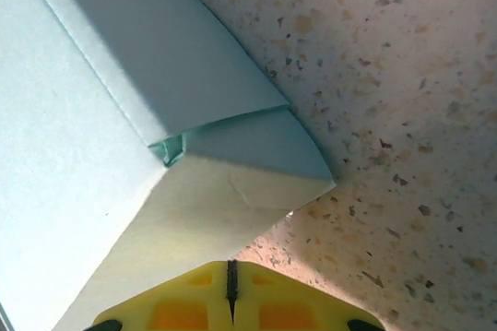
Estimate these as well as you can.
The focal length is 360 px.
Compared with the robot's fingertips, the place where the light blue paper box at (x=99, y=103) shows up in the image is higher.
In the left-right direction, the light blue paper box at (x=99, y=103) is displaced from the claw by 0.025 meters to the left.
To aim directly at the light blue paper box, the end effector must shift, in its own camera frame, up.
